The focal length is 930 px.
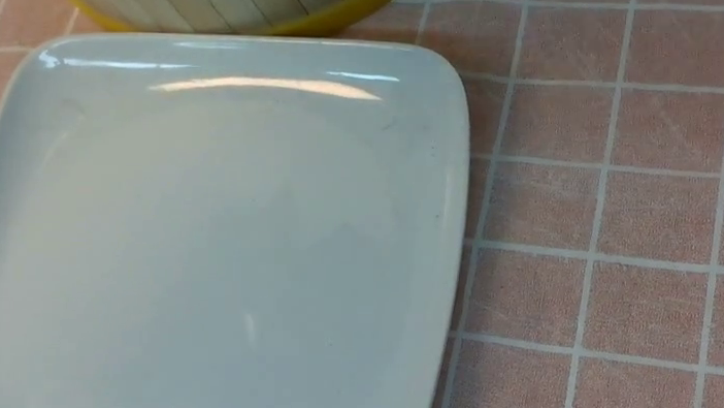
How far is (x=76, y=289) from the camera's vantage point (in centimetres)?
44.1

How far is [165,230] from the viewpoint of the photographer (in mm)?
438

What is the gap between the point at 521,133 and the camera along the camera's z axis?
0.402 metres

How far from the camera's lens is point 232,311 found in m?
0.412

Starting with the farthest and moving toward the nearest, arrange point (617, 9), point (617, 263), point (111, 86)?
point (111, 86), point (617, 9), point (617, 263)

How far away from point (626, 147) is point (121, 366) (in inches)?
9.30

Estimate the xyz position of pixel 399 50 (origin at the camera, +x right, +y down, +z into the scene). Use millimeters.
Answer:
(17, -66, 409)

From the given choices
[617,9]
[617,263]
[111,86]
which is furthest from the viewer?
[111,86]

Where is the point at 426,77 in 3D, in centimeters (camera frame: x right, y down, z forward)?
(2.8, -5.4, 40.4)

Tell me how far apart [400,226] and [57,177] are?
176 millimetres

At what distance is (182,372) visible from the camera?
0.408 meters

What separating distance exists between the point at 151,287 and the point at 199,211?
0.131 ft

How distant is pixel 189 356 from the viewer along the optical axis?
41.0cm

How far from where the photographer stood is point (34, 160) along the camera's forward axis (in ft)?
1.548

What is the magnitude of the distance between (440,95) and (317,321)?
4.29 inches

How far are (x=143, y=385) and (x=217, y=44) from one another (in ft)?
0.520

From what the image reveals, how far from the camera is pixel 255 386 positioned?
0.394 m

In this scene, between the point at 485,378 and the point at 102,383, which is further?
the point at 102,383

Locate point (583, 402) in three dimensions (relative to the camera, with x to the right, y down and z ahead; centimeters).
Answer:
(8.4, 7.6, 34.9)

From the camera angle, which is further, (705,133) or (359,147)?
(359,147)

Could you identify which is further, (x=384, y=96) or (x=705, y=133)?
(x=384, y=96)

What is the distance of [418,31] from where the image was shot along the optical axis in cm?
44.1

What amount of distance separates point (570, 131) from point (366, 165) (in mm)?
91
